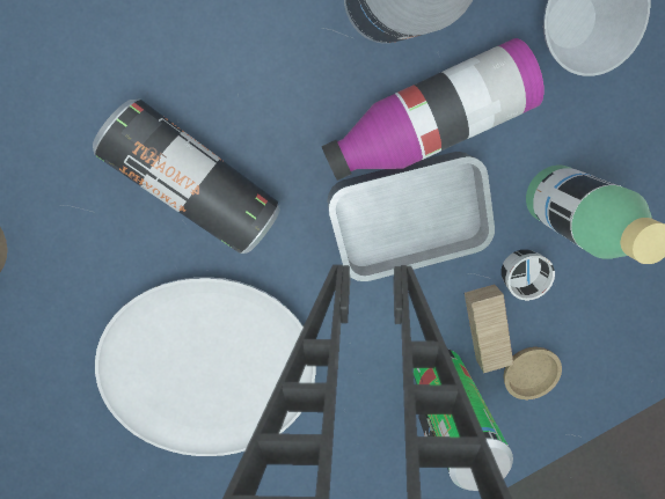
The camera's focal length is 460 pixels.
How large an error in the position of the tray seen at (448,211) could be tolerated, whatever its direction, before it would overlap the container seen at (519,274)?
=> Approx. 4 centimetres.
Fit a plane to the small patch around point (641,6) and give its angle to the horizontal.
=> Approx. 68°.
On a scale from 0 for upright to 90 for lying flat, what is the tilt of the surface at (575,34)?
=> Approx. 90°.
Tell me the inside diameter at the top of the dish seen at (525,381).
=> Approx. 6 centimetres.
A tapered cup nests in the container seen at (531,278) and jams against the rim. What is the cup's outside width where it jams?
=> Approx. 4 centimetres.
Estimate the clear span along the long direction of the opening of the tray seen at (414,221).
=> Approx. 13 centimetres.
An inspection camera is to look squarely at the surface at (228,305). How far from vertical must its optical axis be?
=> Approx. 0°.
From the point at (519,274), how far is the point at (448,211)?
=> Approx. 11 centimetres.
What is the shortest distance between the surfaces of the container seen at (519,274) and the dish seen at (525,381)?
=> Approx. 7 centimetres.
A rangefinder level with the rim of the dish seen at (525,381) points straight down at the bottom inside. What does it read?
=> Approx. 1 centimetre.
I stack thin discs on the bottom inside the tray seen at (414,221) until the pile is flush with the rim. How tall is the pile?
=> Approx. 2 centimetres.
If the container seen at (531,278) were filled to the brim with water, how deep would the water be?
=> Approx. 2 centimetres.
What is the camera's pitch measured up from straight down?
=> Approx. 22°.
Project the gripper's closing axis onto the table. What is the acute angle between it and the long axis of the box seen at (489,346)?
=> Approx. 76°.
